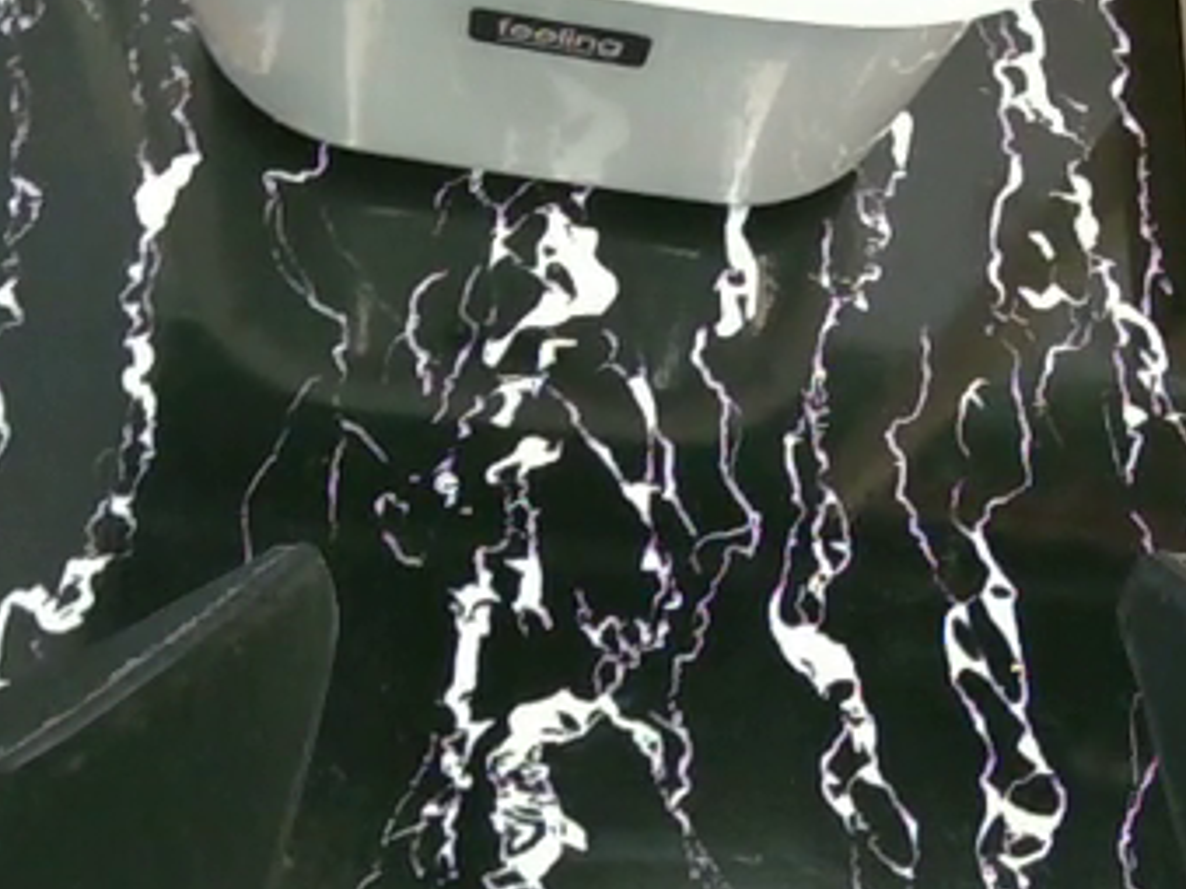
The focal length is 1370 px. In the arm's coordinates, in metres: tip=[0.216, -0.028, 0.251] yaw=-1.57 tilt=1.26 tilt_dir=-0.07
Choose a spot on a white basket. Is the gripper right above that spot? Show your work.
White basket: pixel (337, 5)
Spot straight below the gripper: (542, 808)
Offset right in the image: about -0.072 m
Offset up in the image: about 0.179 m
Image right, in the arm's axes = (cos(yaw), sin(yaw)) = (cos(-1.57), sin(-1.57)) = (0.001, -1.000)
Image up, in the arm's axes = (-sin(yaw), cos(yaw)) = (1.000, 0.001)
Move = offset right * image right + offset up * image up = -0.072 * (0.001, -1.000) + 0.179 * (1.000, 0.001) = (0.179, 0.072) m
Goal = tip + move = (0.216, -0.028) + (0.179, 0.072) = (0.395, 0.044) m
Length of the move = sqrt(0.179^2 + 0.072^2) = 0.193 m
Lined up (within 0.02 m)? 0.193 >= 0.02, so no
